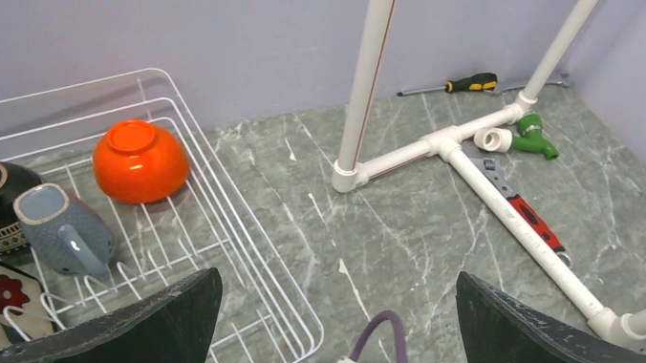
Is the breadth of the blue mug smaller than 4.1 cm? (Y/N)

N.

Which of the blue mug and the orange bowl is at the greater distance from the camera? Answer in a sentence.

The orange bowl is further.

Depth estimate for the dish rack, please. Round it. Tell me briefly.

Close to 51 cm.

